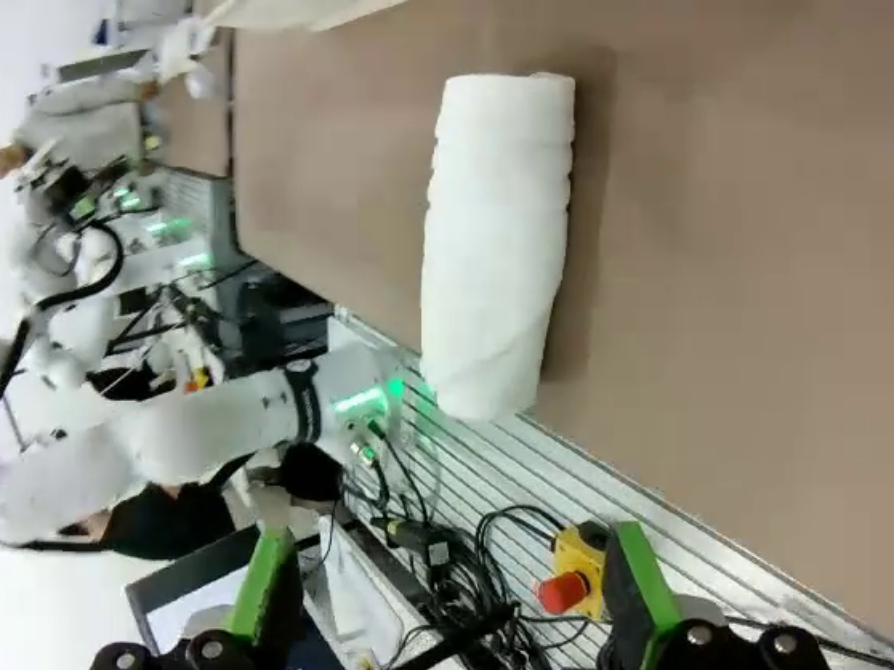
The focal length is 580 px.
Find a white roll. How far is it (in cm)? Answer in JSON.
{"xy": [500, 164], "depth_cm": 30.0}
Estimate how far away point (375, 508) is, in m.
1.035
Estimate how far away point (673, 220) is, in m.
0.292
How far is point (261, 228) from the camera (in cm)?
80.4
